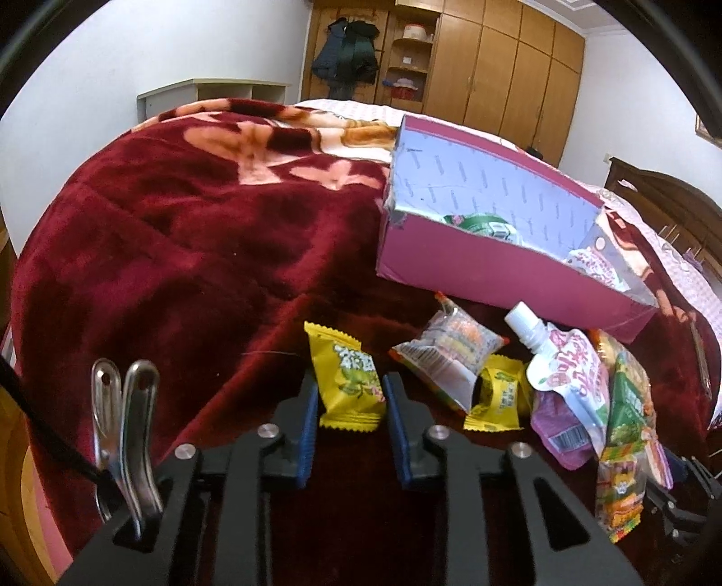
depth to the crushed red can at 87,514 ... Crushed red can not found.
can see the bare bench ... No.
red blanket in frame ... Yes.
